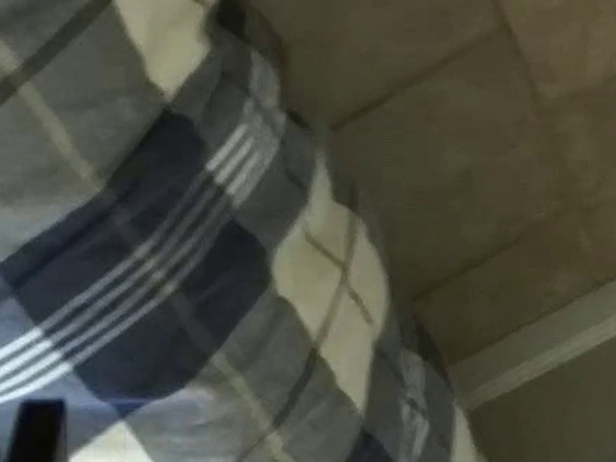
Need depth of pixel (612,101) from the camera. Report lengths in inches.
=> Close to 58.4 in.
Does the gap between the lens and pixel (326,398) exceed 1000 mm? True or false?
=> False
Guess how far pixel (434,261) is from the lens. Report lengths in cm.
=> 152.1 cm, roughly.
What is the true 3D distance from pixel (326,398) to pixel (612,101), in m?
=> Best guess: 0.896 m.
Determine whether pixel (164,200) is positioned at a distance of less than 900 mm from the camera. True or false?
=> True
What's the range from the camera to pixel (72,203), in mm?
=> That's 571 mm.
